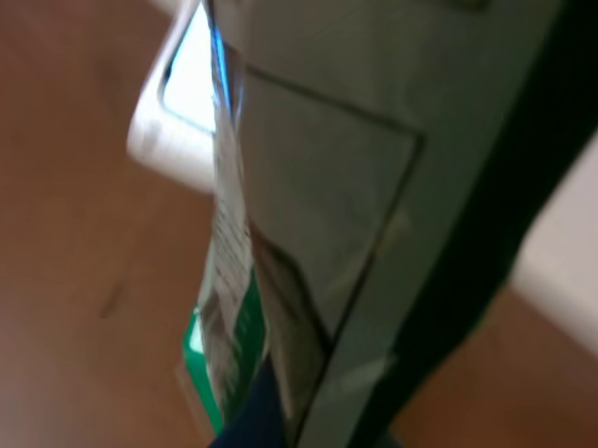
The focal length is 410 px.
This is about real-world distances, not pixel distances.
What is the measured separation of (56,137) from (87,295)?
0.14m

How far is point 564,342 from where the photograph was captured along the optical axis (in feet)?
1.66

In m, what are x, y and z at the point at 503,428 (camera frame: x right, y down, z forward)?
(0.224, 0.224, 0.437)

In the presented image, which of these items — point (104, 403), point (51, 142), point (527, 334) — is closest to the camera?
point (104, 403)

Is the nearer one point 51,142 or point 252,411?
point 252,411

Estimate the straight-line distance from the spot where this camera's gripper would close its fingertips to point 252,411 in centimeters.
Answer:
3.5

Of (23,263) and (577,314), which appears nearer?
(23,263)

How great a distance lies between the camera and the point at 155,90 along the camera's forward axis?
0.31 metres

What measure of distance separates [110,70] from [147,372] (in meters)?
0.27

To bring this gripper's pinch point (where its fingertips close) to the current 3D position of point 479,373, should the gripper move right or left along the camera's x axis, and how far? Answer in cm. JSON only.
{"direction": "right", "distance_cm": 19.8}

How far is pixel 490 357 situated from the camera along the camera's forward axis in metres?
0.46

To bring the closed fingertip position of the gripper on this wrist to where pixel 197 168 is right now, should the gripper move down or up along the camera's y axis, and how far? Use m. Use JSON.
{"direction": "up", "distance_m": 0.082}

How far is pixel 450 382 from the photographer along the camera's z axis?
16.76 inches

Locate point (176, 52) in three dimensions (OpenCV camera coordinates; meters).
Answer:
(-0.096, -0.135, 0.316)

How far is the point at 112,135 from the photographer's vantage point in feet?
1.17

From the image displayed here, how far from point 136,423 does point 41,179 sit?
8.13 inches

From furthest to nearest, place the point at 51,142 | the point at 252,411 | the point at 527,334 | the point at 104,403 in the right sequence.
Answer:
the point at 527,334, the point at 51,142, the point at 104,403, the point at 252,411

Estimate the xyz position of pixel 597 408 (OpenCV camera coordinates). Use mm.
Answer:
(372, 231, 499)

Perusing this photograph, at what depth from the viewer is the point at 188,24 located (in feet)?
1.04

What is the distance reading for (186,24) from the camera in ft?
1.04

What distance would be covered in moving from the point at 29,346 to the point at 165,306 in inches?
3.86

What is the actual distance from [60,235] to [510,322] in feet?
1.58

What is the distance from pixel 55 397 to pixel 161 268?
11.9 cm

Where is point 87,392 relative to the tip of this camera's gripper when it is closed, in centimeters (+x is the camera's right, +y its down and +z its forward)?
(-15.8, 9.2, 20.5)

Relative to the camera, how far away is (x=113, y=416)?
0.995 feet

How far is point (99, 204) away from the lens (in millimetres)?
337
